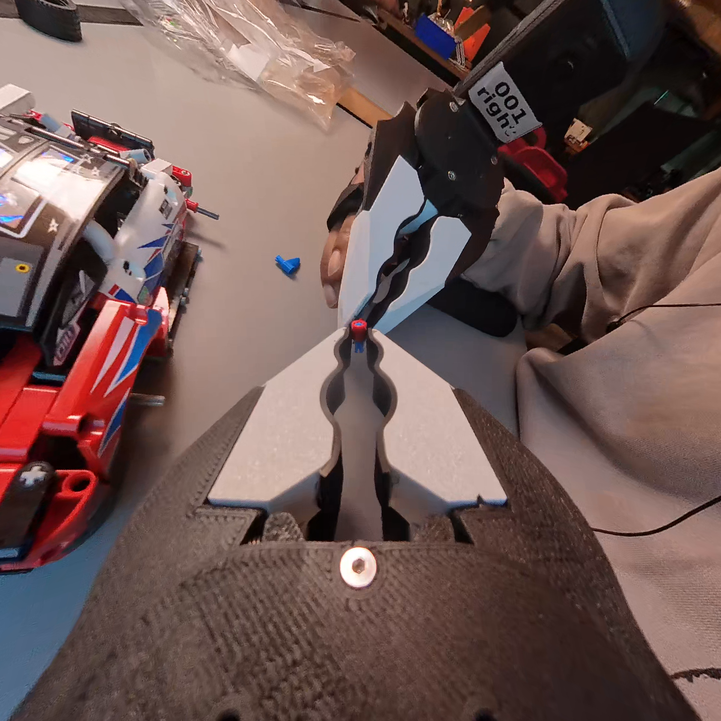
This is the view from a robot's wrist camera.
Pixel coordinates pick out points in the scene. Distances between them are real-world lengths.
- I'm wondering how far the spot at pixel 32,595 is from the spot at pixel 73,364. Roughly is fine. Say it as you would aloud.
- Eight centimetres
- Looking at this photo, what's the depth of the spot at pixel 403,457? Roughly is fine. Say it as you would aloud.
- Seven centimetres
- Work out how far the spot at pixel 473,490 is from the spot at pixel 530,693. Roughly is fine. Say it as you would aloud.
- Three centimetres
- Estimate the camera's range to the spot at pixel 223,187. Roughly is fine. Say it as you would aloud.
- Twenty-seven centimetres
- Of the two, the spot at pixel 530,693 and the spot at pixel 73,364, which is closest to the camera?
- The spot at pixel 530,693
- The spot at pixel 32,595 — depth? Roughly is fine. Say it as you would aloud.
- Ten centimetres
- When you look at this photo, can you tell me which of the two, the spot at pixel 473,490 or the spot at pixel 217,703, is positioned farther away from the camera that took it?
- The spot at pixel 473,490
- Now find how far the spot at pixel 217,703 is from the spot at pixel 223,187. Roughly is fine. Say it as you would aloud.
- Thirty-two centimetres
